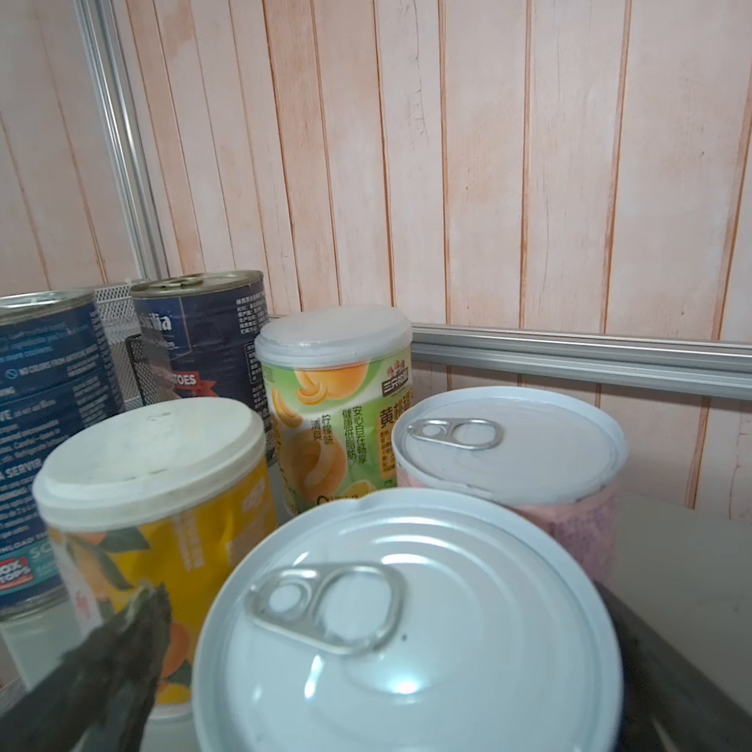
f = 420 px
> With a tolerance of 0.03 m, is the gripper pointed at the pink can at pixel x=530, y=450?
no
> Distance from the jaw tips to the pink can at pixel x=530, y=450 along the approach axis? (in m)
0.05 m
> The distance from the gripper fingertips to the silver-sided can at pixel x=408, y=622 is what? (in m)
0.02 m
